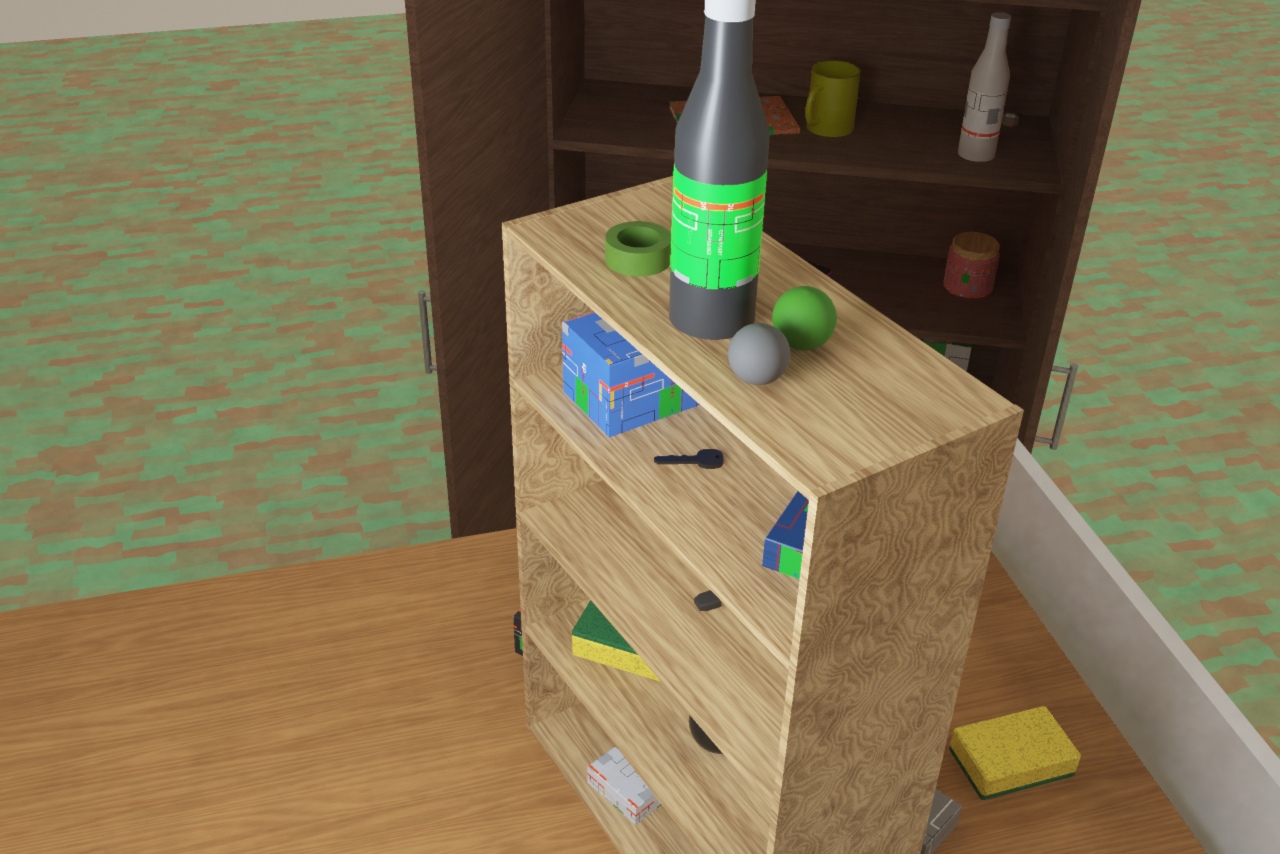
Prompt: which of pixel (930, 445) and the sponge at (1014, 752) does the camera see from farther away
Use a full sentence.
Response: Of pixel (930, 445) and the sponge at (1014, 752), the more remote from the camera is the sponge at (1014, 752).

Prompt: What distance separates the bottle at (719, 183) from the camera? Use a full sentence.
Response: From the viewpoint of this photo, the bottle at (719, 183) is 2.8 ft away.

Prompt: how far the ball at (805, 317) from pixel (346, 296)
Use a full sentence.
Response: The distance from the ball at (805, 317) to pixel (346, 296) is 9.3 ft.

